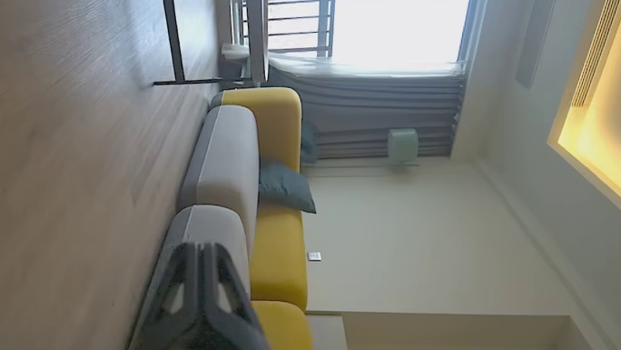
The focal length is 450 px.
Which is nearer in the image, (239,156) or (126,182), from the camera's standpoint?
(126,182)

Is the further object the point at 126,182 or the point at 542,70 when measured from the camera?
the point at 542,70

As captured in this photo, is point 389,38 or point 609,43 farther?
point 389,38

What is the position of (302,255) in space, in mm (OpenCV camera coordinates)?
(-52, 454, 2560)

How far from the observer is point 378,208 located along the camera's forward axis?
358.4 centimetres

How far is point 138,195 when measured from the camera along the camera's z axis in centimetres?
147.2

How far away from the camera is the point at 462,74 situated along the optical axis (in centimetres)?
396.0

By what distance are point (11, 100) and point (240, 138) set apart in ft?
5.77

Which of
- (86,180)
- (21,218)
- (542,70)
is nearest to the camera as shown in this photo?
(21,218)

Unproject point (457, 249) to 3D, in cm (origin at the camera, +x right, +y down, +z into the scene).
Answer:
(95.8, 50.6, 323.6)

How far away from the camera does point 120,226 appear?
4.205 ft

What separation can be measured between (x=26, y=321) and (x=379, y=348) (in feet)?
8.05

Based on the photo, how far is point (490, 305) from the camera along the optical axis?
9.255 ft

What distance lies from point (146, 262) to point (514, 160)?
316.0 centimetres

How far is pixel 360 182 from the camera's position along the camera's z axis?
3.90 metres

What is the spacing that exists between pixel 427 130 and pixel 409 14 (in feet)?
3.21

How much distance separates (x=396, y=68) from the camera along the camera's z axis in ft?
13.02

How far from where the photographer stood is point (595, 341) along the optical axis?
2.68 m

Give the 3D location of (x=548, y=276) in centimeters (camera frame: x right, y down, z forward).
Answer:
(145.3, 64.0, 308.0)

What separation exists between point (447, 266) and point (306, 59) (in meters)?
2.03

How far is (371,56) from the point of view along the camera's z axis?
4.06 metres

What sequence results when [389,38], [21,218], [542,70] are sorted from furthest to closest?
[389,38]
[542,70]
[21,218]

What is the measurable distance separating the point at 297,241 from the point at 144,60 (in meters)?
1.43
